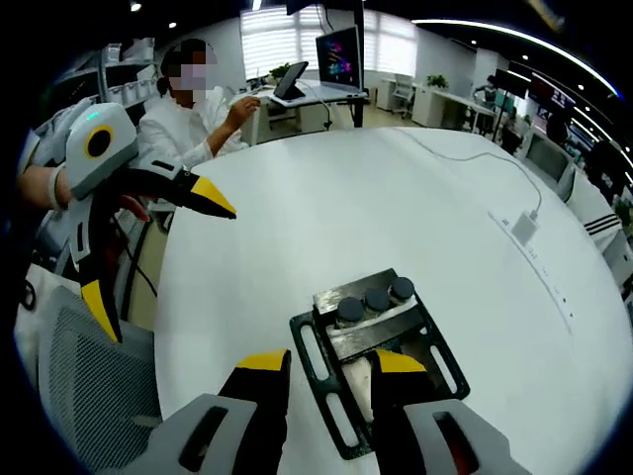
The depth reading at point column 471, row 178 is 39.5 cm.
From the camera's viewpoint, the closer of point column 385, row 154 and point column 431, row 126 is point column 385, row 154.
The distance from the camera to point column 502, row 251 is 25.4 cm.
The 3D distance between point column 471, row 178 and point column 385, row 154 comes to 22.2 cm.
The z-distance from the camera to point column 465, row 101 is 219.4 cm.
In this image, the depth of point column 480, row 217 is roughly 30.6 cm.
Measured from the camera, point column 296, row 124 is 284.8 cm away.
